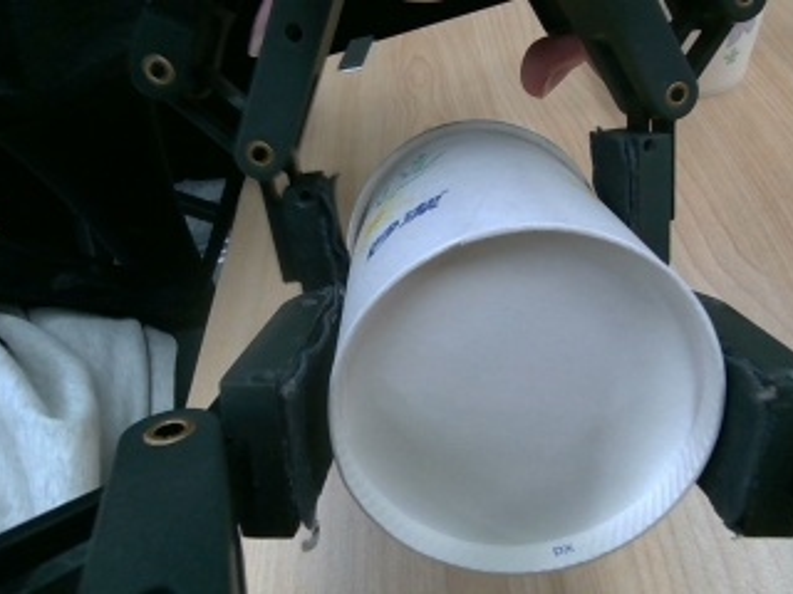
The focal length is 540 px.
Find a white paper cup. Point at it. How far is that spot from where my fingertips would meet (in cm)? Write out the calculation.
Where the fingertips would meet: pixel (497, 328), depth: about 11.2 cm
White paper cup: pixel (526, 397), depth: about 7.2 cm
Ahead = object depth - fingertip depth = 7.2 - 11.2 = -4.0 cm
Right of the fingertips: about 0.1 cm
Down from the fingertips: about 0.7 cm
Total distance = sqrt(ahead^2 + right^2 + down^2) = sqrt((-4.0)^2 + 0.1^2 + 0.7^2) = 4.1 cm
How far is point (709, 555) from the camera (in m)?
0.160
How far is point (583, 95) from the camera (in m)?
0.321
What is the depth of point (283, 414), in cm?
6.7
